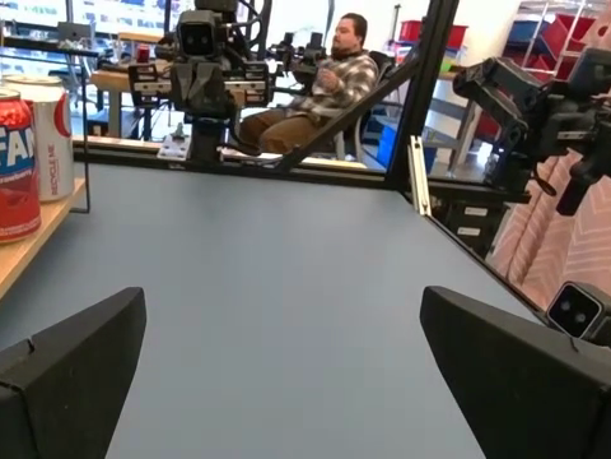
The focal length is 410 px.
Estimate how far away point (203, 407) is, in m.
0.28
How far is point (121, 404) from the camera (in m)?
0.09
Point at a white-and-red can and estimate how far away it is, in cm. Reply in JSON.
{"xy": [42, 89], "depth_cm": 41.5}
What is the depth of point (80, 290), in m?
0.39
